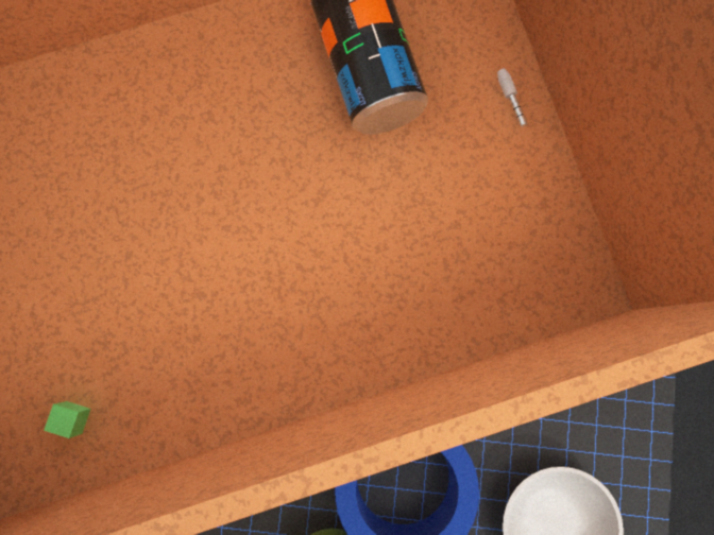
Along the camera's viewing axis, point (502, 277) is 48.7 cm out.
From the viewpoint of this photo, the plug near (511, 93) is 49.8 cm away.
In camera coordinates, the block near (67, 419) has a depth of 45.6 cm.
